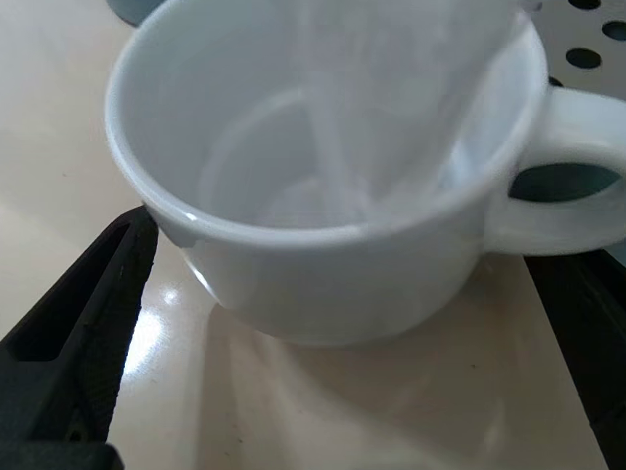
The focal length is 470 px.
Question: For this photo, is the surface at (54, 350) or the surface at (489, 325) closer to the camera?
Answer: The surface at (54, 350)

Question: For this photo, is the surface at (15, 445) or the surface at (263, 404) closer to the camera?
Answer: The surface at (15, 445)

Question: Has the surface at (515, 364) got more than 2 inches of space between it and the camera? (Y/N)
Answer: Y

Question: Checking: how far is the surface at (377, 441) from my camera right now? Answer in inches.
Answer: 5.1 inches

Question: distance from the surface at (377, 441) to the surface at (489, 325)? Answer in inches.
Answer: 1.9 inches

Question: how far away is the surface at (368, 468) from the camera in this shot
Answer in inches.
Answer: 5.0 inches

